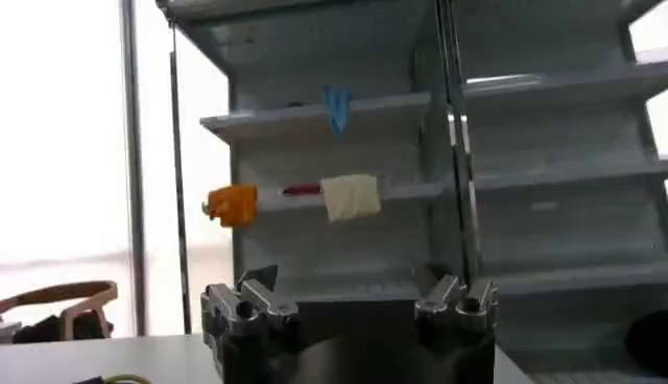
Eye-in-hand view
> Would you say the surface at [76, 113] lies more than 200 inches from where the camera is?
no
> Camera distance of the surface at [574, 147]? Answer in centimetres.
approximately 150.9 centimetres
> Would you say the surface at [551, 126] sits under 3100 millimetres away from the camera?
yes
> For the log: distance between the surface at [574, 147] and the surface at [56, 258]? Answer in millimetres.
approximately 2804 millimetres
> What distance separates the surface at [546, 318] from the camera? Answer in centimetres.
approximately 140.8 centimetres
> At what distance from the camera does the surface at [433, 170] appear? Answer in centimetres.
approximately 136.1 centimetres
